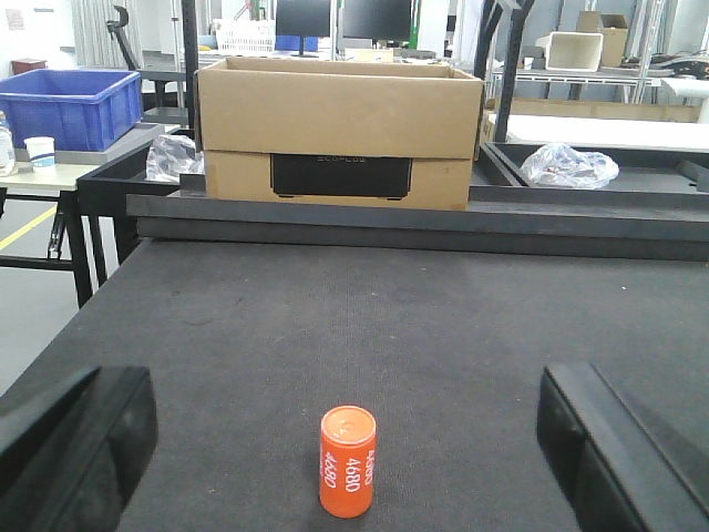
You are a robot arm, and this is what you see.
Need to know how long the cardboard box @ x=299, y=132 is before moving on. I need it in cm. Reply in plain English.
Physically, the cardboard box @ x=299, y=132 is about 45.2cm in length.
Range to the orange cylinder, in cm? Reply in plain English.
The orange cylinder is at a depth of 44.8cm.
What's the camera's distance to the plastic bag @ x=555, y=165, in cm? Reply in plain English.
Relative to the camera, the plastic bag @ x=555, y=165 sits at a depth of 167.4cm.
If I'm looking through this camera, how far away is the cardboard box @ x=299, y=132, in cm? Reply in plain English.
The cardboard box @ x=299, y=132 lies at roughly 90.3cm from the camera.
